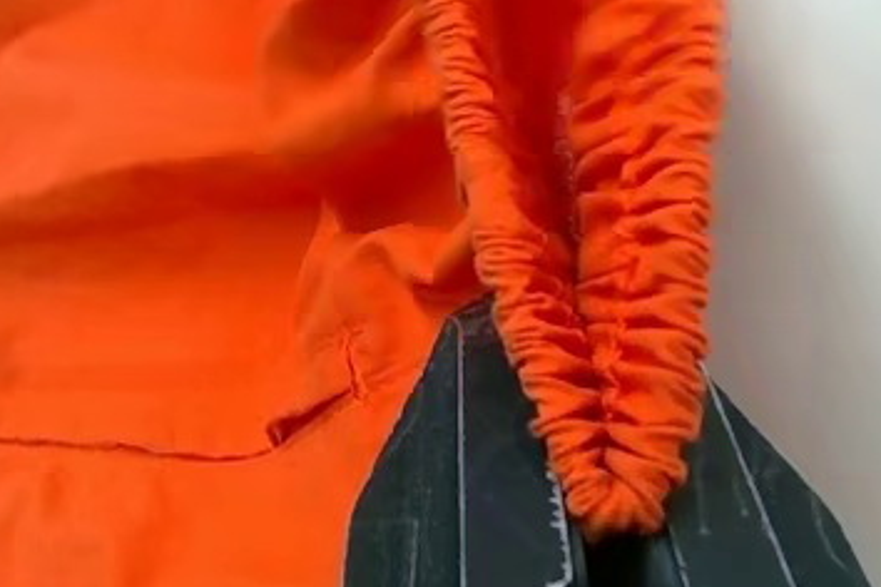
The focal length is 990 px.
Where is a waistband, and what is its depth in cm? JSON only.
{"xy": [603, 401], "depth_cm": 6.8}
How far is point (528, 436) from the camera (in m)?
0.07
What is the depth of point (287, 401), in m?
0.14
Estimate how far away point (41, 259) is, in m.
0.17
